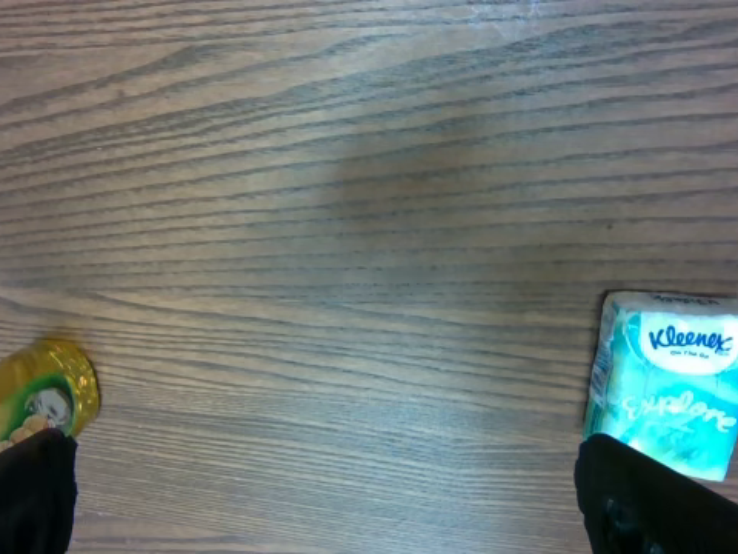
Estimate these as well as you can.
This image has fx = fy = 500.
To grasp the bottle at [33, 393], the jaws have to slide left.
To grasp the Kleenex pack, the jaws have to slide right.
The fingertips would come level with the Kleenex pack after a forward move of 0.087 m.
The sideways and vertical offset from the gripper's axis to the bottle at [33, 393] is 0.156 m to the left and 0.088 m down.
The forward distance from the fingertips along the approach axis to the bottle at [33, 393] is 0.131 m.
